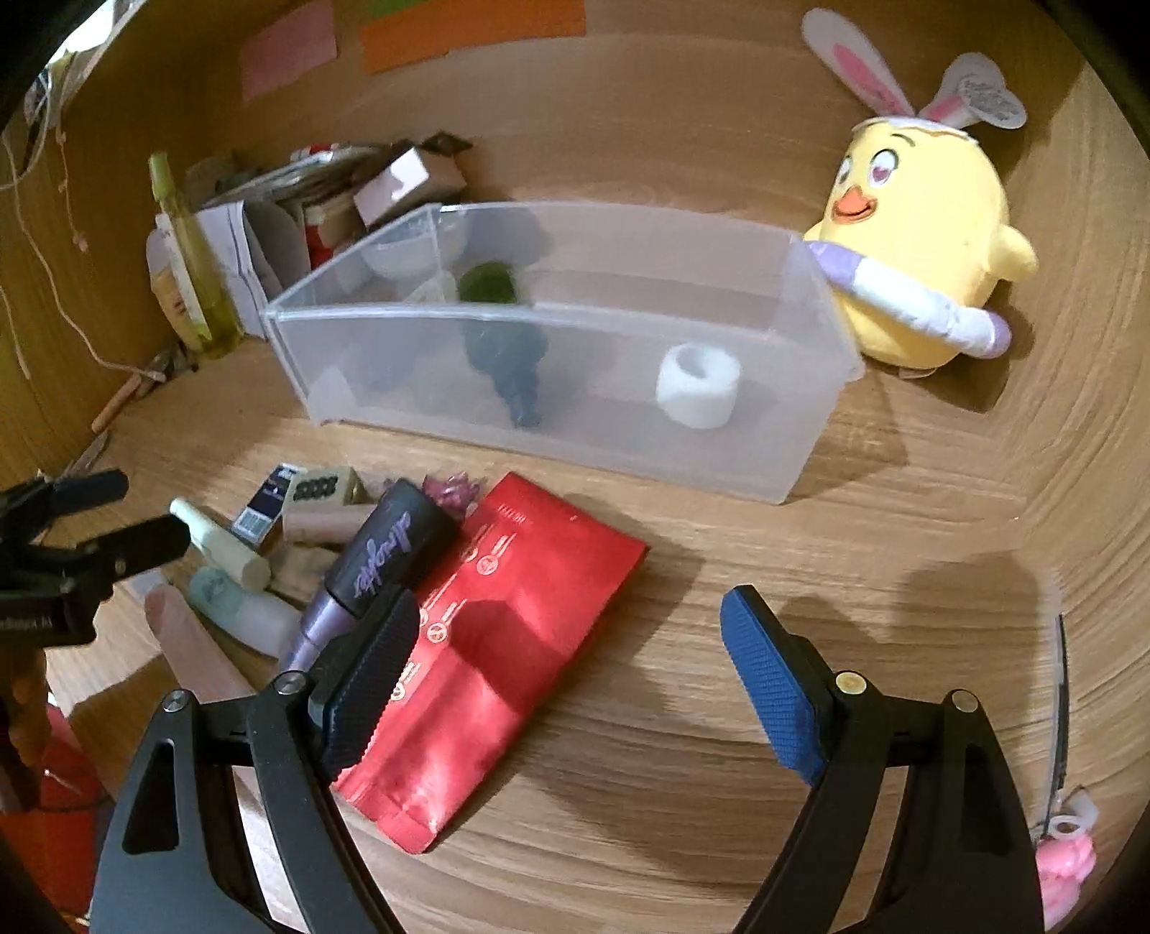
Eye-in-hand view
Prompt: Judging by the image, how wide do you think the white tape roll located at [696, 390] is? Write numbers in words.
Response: Three centimetres.

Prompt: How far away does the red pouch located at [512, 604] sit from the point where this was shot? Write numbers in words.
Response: Thirteen centimetres.

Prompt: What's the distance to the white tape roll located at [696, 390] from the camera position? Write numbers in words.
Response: Fourteen centimetres.

